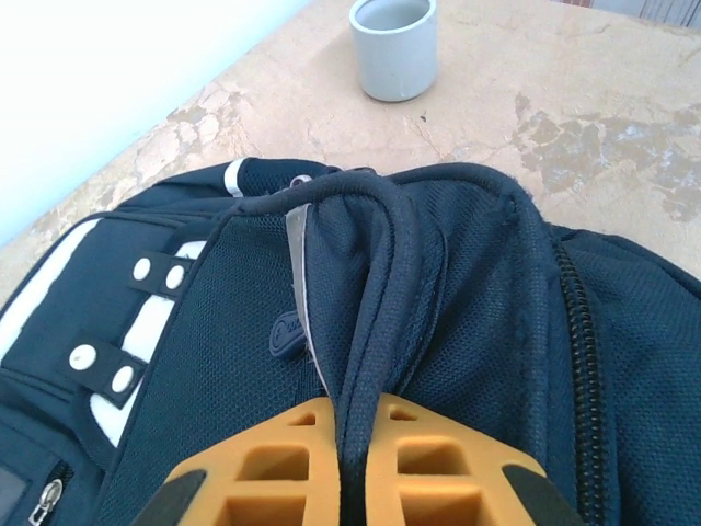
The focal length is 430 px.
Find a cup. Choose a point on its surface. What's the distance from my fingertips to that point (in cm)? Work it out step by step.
Where the fingertips would meet: pixel (349, 416), depth ~ 9.4 cm
Cup: pixel (395, 46), depth ~ 35.6 cm
Forward = object depth - fingertip depth = 35.6 - 9.4 = 26.2 cm
Right of the fingertips ~ 4.1 cm
Down from the fingertips ~ -21.3 cm
Distance = sqrt(forward**2 + right**2 + down**2) = sqrt(26.2**2 + 4.1**2 + (-21.3)**2) = 34.0 cm
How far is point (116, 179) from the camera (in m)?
0.424
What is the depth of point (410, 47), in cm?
35.9
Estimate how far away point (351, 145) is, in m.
0.390
